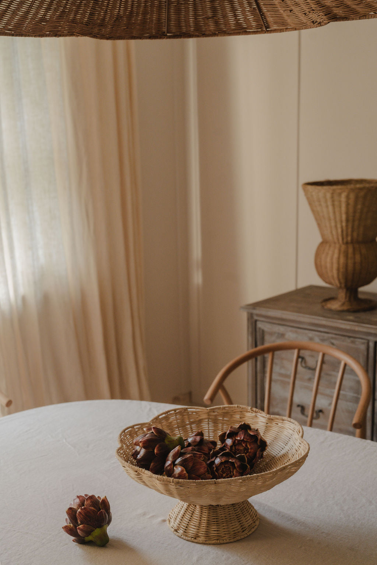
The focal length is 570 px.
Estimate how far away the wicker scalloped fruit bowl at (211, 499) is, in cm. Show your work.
Opposite edges: (116, 452), (309, 452)
Real size ≈ 33.4 cm
Apparent size = 309 − 116 = 193 px
Depth = focal length × real size / apparent size = 570 × 33.4 / 193 = 98.6 cm
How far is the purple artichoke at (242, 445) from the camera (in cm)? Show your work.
Opposite edges: (220, 433), (261, 457)
Real size ≈ 8.0 cm
Apparent size = √((261 − 220)² + (457 − 433)²) = 48 px
Depth = focal length × real size / apparent size = 570 × 8.0 / 48 = 95.0 cm
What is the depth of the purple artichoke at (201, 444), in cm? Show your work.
Opposite edges: (184, 440), (215, 447)
Real size ≈ 5.5 cm
Apparent size = √((215 − 184)² + (447 − 440)²) = 32 px
Depth = focal length × real size / apparent size = 570 × 5.5 / 32 = 98.0 cm
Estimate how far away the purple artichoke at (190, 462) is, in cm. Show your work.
Opposite edges: (164, 466), (207, 466)
Real size ≈ 7.0 cm
Apparent size = 207 − 164 = 43 px
Depth = focal length × real size / apparent size = 570 × 7.0 / 43 = 92.8 cm
